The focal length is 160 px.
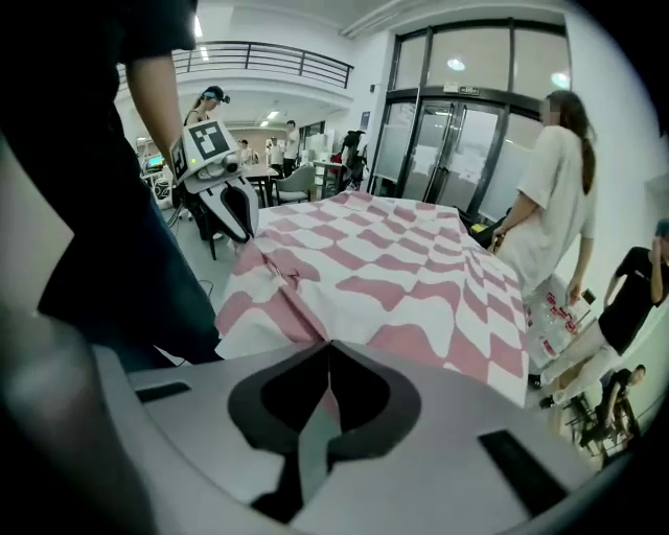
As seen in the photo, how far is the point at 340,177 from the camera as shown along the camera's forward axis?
12.337 feet

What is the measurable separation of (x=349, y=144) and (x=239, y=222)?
4.244 m

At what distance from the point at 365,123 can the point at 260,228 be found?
4557 millimetres

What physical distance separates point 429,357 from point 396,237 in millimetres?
314

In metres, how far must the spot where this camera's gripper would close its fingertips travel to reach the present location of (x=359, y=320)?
0.101

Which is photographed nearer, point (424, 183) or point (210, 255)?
point (210, 255)

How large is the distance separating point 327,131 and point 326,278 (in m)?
5.690

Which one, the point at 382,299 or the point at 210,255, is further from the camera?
the point at 210,255

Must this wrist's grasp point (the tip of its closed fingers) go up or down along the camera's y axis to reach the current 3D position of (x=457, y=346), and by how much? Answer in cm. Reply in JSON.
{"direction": "down", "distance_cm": 6.3}

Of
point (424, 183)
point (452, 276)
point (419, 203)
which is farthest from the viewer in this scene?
point (424, 183)

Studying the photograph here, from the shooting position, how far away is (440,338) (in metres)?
0.182

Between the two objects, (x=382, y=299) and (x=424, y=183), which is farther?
(x=424, y=183)

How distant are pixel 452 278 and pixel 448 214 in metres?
0.368

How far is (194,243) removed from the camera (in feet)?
5.227

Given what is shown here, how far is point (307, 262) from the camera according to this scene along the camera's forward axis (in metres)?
0.271

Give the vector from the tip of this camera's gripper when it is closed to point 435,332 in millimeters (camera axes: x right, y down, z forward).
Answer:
(151, 43, 81)

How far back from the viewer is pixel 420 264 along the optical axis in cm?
31.9

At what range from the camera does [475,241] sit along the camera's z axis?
19.69 inches

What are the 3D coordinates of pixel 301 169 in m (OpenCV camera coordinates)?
(-0.316, -0.981, 1.488)

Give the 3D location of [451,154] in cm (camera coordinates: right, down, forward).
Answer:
(211.9, -196.0, 207.9)

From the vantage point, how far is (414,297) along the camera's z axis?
0.779 ft

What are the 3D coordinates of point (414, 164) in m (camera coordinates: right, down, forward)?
(1.723, -2.082, 2.769)

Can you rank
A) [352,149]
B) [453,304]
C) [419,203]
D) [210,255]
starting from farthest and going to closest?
[352,149], [210,255], [419,203], [453,304]

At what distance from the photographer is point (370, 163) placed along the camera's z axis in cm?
356.2

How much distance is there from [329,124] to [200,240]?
5.461m

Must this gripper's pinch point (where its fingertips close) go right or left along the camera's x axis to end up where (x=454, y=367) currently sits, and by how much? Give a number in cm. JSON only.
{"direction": "right", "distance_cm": 16.3}

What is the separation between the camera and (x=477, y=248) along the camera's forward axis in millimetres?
462
